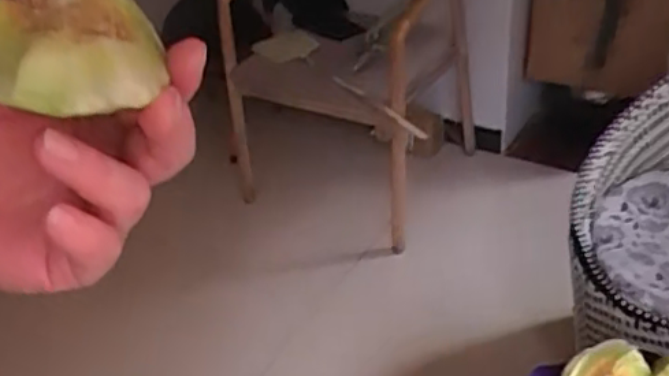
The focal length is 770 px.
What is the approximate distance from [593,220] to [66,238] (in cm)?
127.3

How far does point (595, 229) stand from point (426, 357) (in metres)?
0.599

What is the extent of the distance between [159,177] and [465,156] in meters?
1.873

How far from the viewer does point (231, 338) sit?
2016 millimetres

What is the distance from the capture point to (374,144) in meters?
1.905

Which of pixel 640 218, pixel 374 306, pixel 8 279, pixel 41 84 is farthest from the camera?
pixel 374 306

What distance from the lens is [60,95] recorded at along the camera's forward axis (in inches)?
9.42

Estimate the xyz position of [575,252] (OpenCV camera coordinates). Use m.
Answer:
(0.429, 0.115, 1.376)

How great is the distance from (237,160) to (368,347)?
612 millimetres

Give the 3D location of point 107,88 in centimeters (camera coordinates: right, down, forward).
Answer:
(-7.3, -3.2, 24.5)

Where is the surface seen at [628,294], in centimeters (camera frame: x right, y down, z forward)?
(48.4, 17.6, 127.3)

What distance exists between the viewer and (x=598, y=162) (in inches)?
58.17

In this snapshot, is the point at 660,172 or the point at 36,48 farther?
the point at 660,172

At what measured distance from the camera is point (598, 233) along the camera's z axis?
1374mm

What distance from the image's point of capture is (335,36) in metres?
1.759

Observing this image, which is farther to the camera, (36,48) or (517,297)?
(517,297)

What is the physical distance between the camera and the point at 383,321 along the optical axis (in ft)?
6.219

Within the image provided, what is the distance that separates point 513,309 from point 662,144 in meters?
0.518

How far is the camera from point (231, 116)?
1.930 metres

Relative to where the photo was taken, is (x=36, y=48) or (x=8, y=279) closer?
(x=36, y=48)

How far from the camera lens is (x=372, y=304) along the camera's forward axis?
75.44 inches

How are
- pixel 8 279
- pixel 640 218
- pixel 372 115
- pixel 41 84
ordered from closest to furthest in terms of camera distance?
pixel 41 84 < pixel 8 279 < pixel 640 218 < pixel 372 115

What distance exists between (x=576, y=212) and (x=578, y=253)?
0.096m
